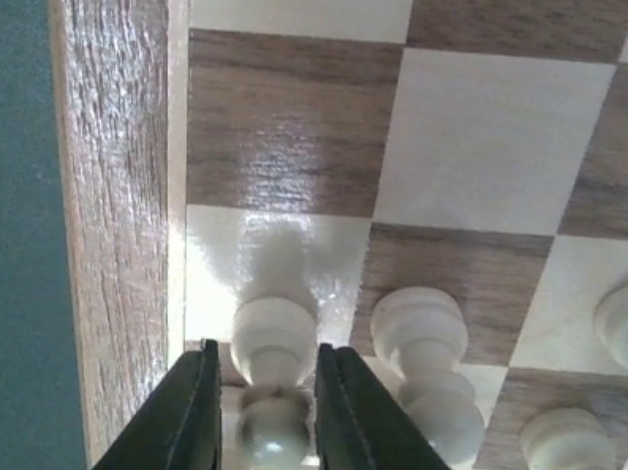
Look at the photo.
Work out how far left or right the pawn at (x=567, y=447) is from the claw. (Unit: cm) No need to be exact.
right 6 centimetres
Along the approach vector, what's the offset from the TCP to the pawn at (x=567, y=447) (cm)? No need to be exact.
roughly 1 centimetre
